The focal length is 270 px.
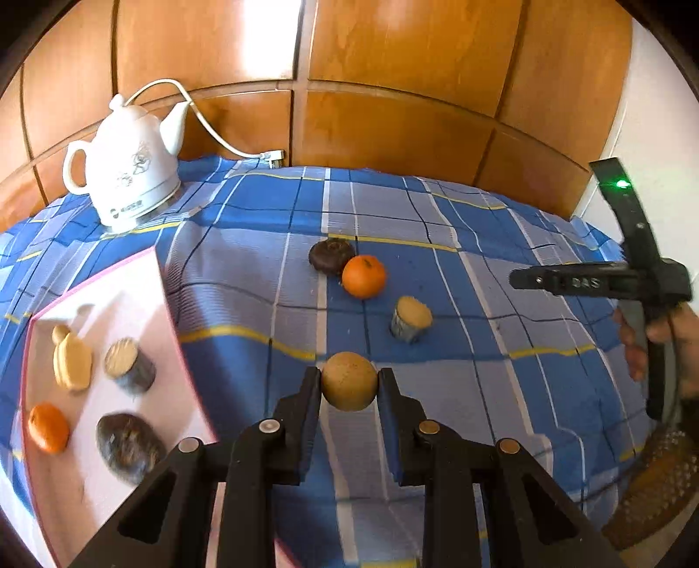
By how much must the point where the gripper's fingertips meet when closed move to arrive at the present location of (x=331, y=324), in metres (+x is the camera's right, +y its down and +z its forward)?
(-0.012, -0.018, 0.090)

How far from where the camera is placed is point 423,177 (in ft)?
1.575

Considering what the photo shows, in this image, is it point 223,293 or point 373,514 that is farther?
point 223,293

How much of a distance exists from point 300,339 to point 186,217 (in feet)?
0.711

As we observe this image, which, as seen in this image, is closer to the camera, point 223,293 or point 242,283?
point 223,293

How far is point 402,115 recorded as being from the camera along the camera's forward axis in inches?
15.20

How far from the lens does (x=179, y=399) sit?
0.152 meters

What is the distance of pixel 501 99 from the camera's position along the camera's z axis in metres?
0.340

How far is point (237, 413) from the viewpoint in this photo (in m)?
0.142

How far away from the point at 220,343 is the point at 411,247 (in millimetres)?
235

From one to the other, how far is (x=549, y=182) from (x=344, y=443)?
2.346 feet

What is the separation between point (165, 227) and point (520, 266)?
1.567ft

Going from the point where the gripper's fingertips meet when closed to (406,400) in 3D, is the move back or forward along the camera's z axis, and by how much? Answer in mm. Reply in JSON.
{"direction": "back", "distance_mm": 38}

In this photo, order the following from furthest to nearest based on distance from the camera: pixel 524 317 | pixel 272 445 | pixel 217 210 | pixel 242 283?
pixel 217 210
pixel 524 317
pixel 242 283
pixel 272 445

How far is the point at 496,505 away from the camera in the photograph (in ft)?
0.166

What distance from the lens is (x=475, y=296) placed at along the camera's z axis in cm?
26.9

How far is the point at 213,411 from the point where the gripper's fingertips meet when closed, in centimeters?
9.0

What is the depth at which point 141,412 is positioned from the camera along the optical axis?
0.139 m

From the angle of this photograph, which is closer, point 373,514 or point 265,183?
point 373,514

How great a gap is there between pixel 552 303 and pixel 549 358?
0.106 meters

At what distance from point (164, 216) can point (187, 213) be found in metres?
0.058

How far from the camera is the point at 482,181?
0.491 meters

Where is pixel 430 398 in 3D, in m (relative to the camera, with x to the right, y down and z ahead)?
(0.062, 0.070, 0.186)

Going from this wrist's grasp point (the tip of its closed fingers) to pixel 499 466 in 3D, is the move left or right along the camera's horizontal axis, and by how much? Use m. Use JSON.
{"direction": "right", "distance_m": 0.044}

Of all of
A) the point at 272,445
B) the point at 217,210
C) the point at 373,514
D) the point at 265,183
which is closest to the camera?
the point at 272,445

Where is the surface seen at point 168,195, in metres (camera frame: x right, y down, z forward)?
(-0.260, -0.159, 0.304)

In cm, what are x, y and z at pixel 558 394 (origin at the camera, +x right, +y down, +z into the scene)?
(20.6, 8.8, 19.1)
